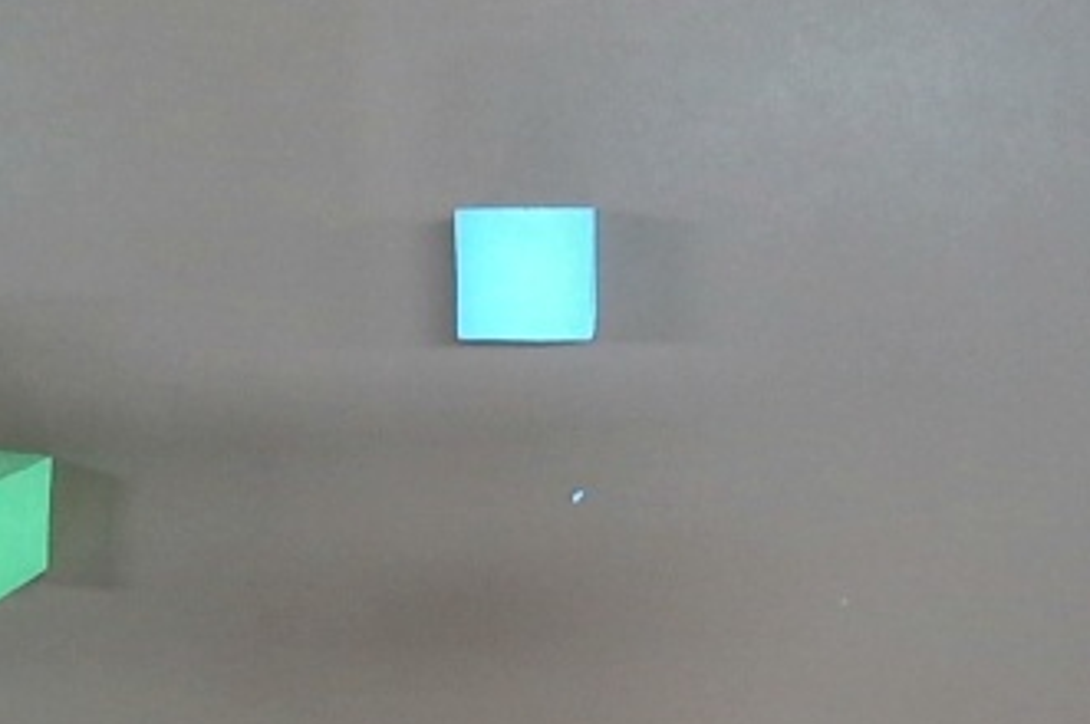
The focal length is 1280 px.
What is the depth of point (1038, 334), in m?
0.628
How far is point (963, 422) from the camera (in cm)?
63.5
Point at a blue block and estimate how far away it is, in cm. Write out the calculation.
Location: (528, 261)
Endpoints: (459, 274), (597, 274)
Size in the image = 597 − 459 = 138 px
Physical size ≈ 6.2 cm
Distance from the camera = focal length × physical size ÷ size in the image = 1280 × 6.2 ÷ 138 = 57.5 cm
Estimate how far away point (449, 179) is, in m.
0.619
